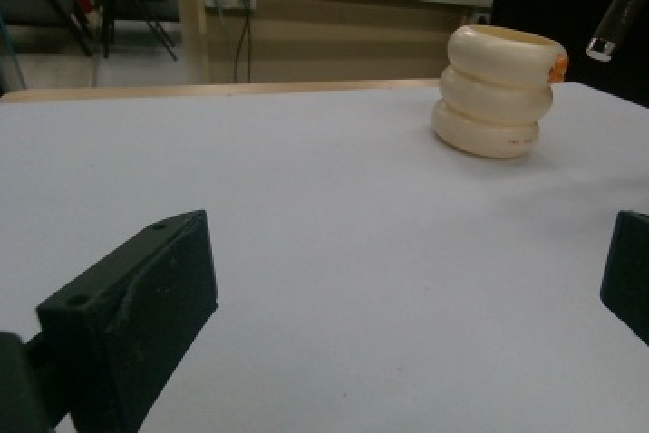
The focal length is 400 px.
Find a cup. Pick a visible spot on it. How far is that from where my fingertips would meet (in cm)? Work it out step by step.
Where the fingertips would meet: at (401, 224), depth ≈ 11.2 cm
Cup: at (508, 62), depth ≈ 30.9 cm
Forward = object depth − fingertip depth = 30.9 − 11.2 = 19.7 cm
Right of the fingertips ≈ 10.2 cm
Down from the fingertips ≈ -12.5 cm
Distance = √(forward² + right² + down²) = √(19.7² + 10.2² + (-12.5)²) = 25.5 cm
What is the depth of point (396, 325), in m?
0.186
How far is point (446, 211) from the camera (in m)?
0.277
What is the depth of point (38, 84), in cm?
215.1
